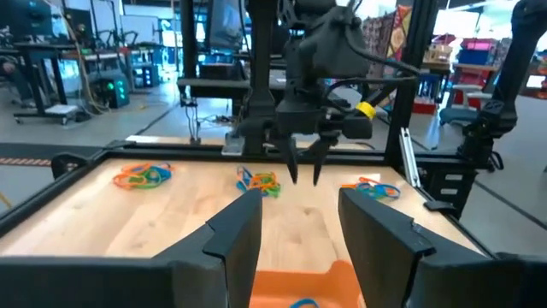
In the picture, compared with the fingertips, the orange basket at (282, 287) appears lower.
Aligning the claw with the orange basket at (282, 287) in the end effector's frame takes 3 mm to the left and 197 mm down.
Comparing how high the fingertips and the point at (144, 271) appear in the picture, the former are higher.
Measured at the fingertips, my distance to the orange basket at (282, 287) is 249 mm.
